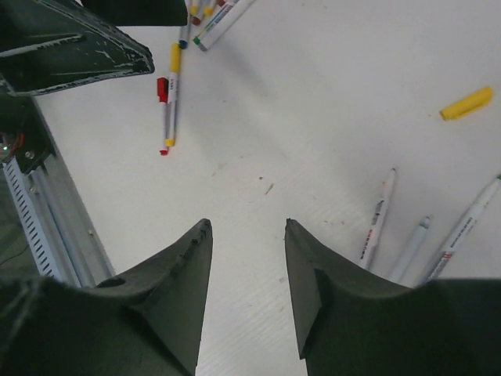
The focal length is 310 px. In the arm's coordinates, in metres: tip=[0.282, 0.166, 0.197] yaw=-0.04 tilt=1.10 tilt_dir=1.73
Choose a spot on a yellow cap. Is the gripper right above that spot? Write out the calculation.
Yellow cap: pixel (481, 98)
Spot straight below the gripper: (313, 236)
Offset right in the image: about 0.155 m
Offset up in the image: about 0.120 m
Image right, in the arm's axes = (cos(yaw), sin(yaw)) = (cos(-0.04), sin(-0.04)) = (0.999, -0.040)
Image up, in the arm's axes = (-sin(yaw), cos(yaw)) = (0.040, 0.999)
Move = offset right * image right + offset up * image up = 0.155 * (0.999, -0.040) + 0.120 * (0.040, 0.999) = (0.160, 0.114) m
Target = tip + move = (0.282, 0.166) + (0.160, 0.114) = (0.442, 0.280) m
Distance to move = sqrt(0.160^2 + 0.114^2) = 0.196 m
Lined up (within 0.02 m)? 0.196 >= 0.02, so no
